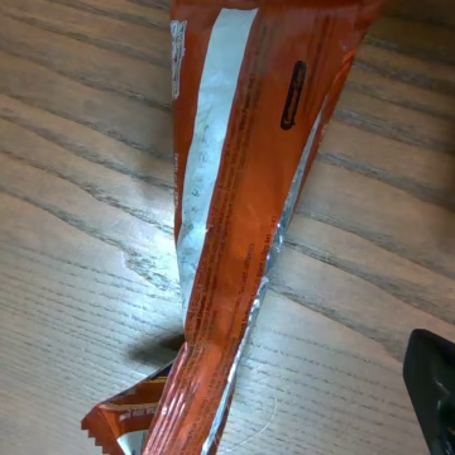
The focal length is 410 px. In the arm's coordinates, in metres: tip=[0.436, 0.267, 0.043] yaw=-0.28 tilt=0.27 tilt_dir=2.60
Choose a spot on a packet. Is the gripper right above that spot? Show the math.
Packet: pixel (263, 51)
Spot straight below the gripper: (194, 353)
Error right in the image ≈ 0.011 m
Error up in the image ≈ 0.070 m
Image right, in the arm's axes = (cos(yaw), sin(yaw)) = (cos(-0.28), sin(-0.28)) = (0.961, -0.276)
Image up, in the arm's axes = (-sin(yaw), cos(yaw)) = (0.276, 0.961)
Move = error right × image right + error up × image up = 0.011 × (0.961, -0.276) + 0.070 × (0.276, 0.961) = (0.030, 0.064) m
Target = tip + move = (0.436, 0.267) + (0.030, 0.064) = (0.466, 0.331) m
Length of the move = √(0.030² + 0.064²) = 0.071 m
Lined up (within 0.02 m)? 0.071 ≥ 0.02, so no
